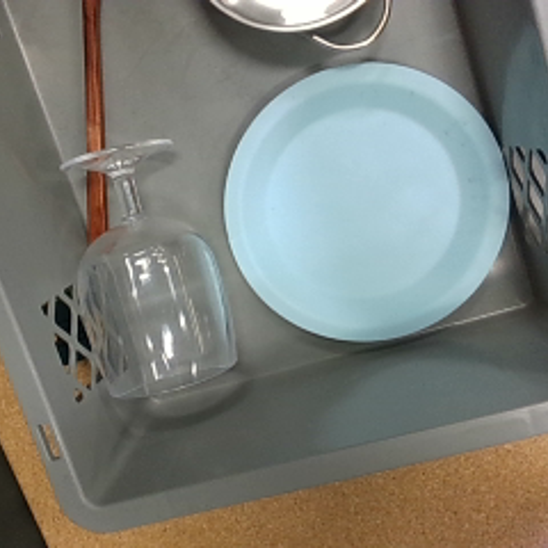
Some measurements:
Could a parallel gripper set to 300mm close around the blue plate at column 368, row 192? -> Yes
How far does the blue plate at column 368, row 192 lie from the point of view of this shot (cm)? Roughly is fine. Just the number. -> 42
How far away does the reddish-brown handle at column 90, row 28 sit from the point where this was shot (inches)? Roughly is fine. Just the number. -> 17
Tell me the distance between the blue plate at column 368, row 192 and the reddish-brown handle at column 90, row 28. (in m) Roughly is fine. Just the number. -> 0.19
